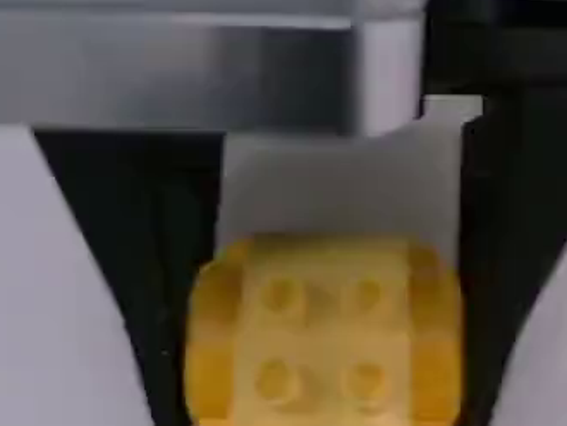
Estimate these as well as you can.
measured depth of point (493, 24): 10 centimetres
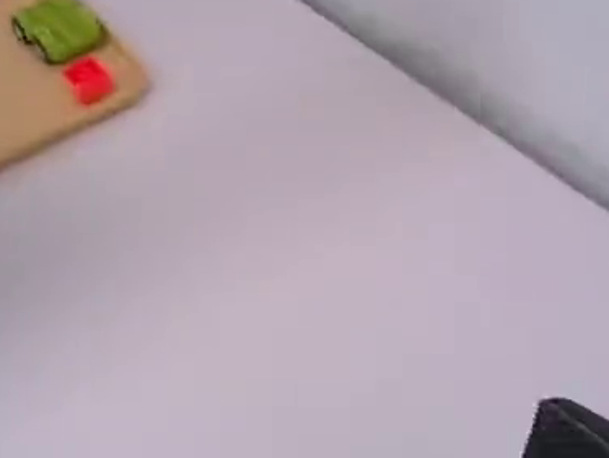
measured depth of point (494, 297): 40 centimetres
